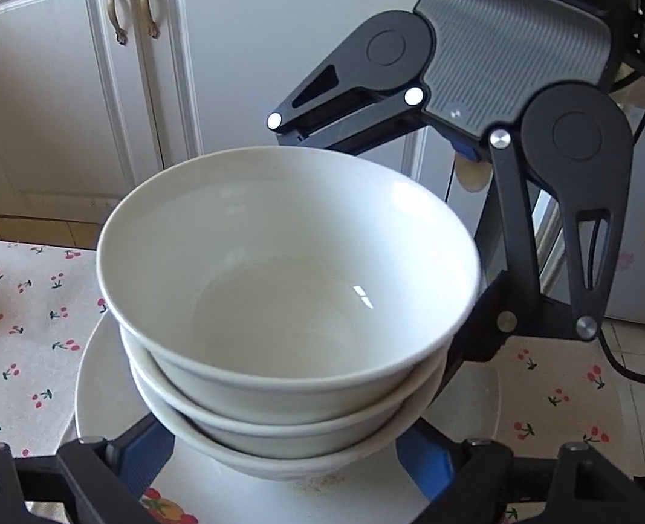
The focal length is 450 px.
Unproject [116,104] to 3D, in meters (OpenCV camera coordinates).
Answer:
(-0.402, -0.325, 0.795)

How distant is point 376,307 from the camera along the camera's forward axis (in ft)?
0.51

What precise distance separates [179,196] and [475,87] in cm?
11.3

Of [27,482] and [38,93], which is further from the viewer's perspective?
[38,93]

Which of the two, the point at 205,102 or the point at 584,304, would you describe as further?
the point at 205,102

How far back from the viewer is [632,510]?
0.06m

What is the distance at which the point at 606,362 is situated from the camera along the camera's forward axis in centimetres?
23.8

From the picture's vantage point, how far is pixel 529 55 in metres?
0.14

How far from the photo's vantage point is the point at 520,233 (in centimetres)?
13.9

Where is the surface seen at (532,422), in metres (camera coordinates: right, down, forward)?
(0.113, 0.081, 0.209)

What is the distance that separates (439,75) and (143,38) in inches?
28.86

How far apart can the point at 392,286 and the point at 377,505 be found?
93 millimetres

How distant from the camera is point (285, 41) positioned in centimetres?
69.3

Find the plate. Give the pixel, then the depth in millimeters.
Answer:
(99, 387), 172 millimeters

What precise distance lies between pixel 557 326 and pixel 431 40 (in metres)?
0.12

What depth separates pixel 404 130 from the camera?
0.18 meters

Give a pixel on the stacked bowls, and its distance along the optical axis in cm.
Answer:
(286, 326), 14.9 cm

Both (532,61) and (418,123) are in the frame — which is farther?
(418,123)

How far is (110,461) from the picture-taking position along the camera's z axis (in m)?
0.09
